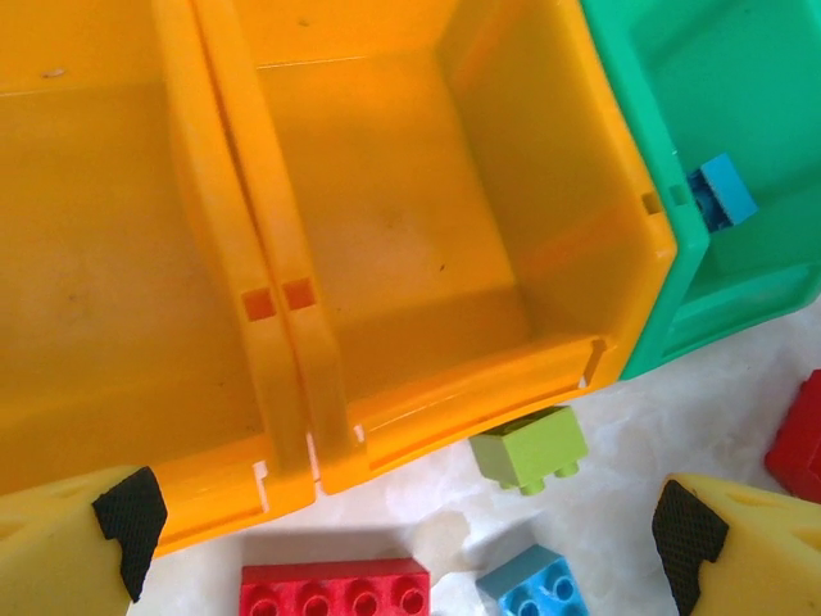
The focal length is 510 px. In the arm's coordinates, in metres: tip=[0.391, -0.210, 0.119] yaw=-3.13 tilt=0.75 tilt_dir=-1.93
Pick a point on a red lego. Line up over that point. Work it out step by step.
Red lego: pixel (336, 589)
Going straight down, the gripper lands at: (340, 472)
Gap right in the image ≈ 0.005 m
Gap up in the image ≈ -0.039 m
Image right, in the arm's axes = (cos(yaw), sin(yaw)) = (cos(-3.13), sin(-3.13)) = (-1.000, -0.012)
Image up, in the arm's axes = (-sin(yaw), cos(yaw)) = (0.012, -1.000)
Move = gap right × image right + gap up × image up = 0.005 × (-1.000, -0.012) + (-0.039) × (0.012, -1.000) = (-0.005, 0.039) m
Target = tip + move = (0.391, -0.210) + (-0.005, 0.039) = (0.386, -0.171) m
Distance to move = √((-0.005)² + 0.039²) = 0.039 m
Lined up before the move (within 0.02 m)? 0.039 ≥ 0.02, so no
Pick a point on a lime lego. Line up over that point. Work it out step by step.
Lime lego: pixel (529, 447)
Going straight down, the gripper lands at: (340, 472)
Gap right in the image ≈ 0.070 m
Gap up in the image ≈ 0.006 m
Image right, in the arm's axes = (cos(yaw), sin(yaw)) = (cos(-3.13), sin(-3.13)) = (-1.000, -0.012)
Image up, in the arm's axes = (-sin(yaw), cos(yaw)) = (0.012, -1.000)
Move = gap right × image right + gap up × image up = 0.070 × (-1.000, -0.012) + 0.006 × (0.012, -1.000) = (-0.070, -0.007) m
Target = tip + move = (0.391, -0.210) + (-0.070, -0.007) = (0.321, -0.217) m
Distance to move = √((-0.070)² + (-0.007)²) = 0.070 m
Lined up before the move (within 0.02 m)? 0.070 ≥ 0.02, so no
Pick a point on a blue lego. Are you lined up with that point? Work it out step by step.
Blue lego: pixel (538, 584)
Going straight down, the gripper lands at: (340, 472)
Gap right in the image ≈ 0.080 m
Gap up in the image ≈ -0.043 m
Image right, in the arm's axes = (cos(yaw), sin(yaw)) = (cos(-3.13), sin(-3.13)) = (-1.000, -0.012)
Image up, in the arm's axes = (-sin(yaw), cos(yaw)) = (0.012, -1.000)
Move = gap right × image right + gap up × image up = 0.080 × (-1.000, -0.012) + (-0.043) × (0.012, -1.000) = (-0.081, 0.042) m
Target = tip + move = (0.391, -0.210) + (-0.081, 0.042) = (0.310, -0.168) m
Distance to move = √((-0.081)² + 0.042²) = 0.091 m
Lined up (within 0.02 m)? 0.091 ≥ 0.02, so no
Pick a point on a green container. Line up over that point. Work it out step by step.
Green container: pixel (756, 96)
Going straight down, the gripper lands at: (340, 472)
Gap right in the image ≈ 0.183 m
Gap up in the image ≈ 0.161 m
Image right, in the arm's axes = (cos(yaw), sin(yaw)) = (cos(-3.13), sin(-3.13)) = (-1.000, -0.012)
Image up, in the arm's axes = (-sin(yaw), cos(yaw)) = (0.012, -1.000)
Move = gap right × image right + gap up × image up = 0.183 × (-1.000, -0.012) + 0.161 × (0.012, -1.000) = (-0.181, -0.163) m
Target = tip + move = (0.391, -0.210) + (-0.181, -0.163) = (0.210, -0.373) m
Distance to move = √((-0.181)² + (-0.163)²) = 0.244 m
Lined up before the move (within 0.02 m)? 0.244 ≥ 0.02, so no
